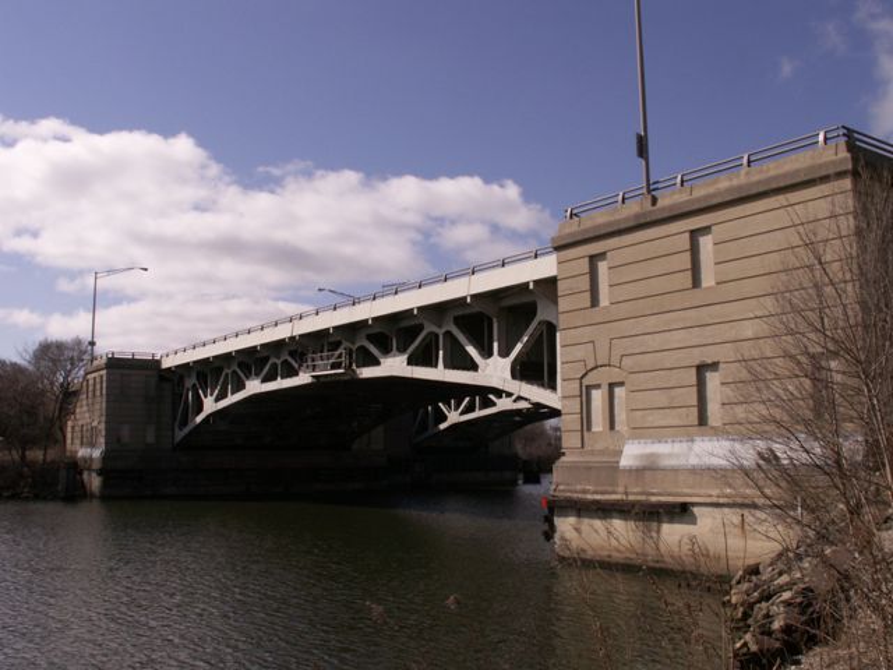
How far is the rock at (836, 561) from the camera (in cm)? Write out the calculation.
Opposite edges: (822, 558), (854, 558)
True span ≈ 29.0 cm
Span in pixels = 854 - 822 = 32 px
Focal length ≈ 880 px
Distance from the camera = focal length × true span / span in pixels = 880 × 29.0 / 32 = 797.5 cm
